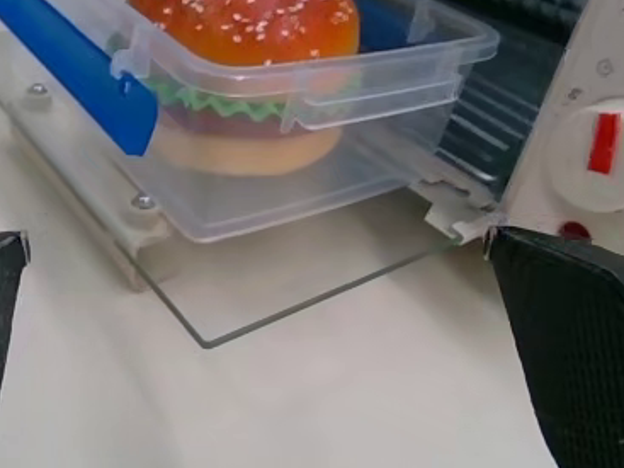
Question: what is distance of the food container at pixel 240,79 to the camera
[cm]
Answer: 19.3

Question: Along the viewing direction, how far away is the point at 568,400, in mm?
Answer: 84

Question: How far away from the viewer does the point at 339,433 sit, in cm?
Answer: 21.9

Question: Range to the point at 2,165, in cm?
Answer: 30.5

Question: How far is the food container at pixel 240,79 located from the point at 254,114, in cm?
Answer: 2.0

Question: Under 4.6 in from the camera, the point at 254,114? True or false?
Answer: False

